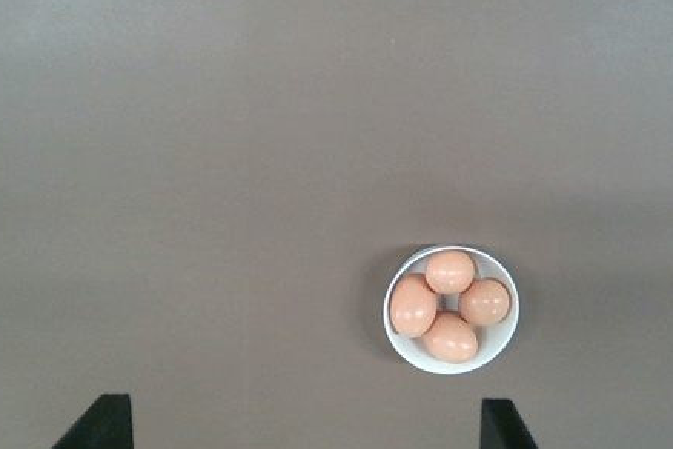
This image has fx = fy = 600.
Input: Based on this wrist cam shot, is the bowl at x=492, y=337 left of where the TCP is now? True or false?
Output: false
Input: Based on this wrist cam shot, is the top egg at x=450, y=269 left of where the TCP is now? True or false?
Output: false
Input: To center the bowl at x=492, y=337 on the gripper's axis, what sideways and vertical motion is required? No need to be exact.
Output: right by 0.14 meters and down by 0.11 meters
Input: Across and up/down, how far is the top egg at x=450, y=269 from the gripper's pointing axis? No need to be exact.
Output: right by 0.10 meters and down by 0.04 meters
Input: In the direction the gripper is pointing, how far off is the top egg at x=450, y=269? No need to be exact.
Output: about 0.34 meters
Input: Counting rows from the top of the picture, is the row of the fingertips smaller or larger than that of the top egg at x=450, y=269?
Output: larger
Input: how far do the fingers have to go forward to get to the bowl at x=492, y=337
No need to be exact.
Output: about 0.36 meters
